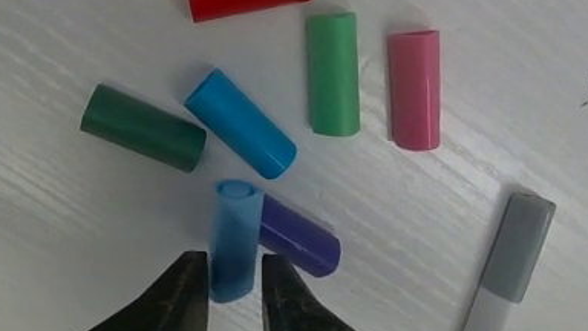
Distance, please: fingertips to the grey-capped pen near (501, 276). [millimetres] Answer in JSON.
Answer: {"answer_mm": 82}
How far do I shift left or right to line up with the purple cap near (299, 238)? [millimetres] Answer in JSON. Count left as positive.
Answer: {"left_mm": -17}
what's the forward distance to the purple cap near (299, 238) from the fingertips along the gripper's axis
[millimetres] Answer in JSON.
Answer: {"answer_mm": 12}
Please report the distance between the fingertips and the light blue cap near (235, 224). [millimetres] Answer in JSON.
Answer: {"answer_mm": 13}
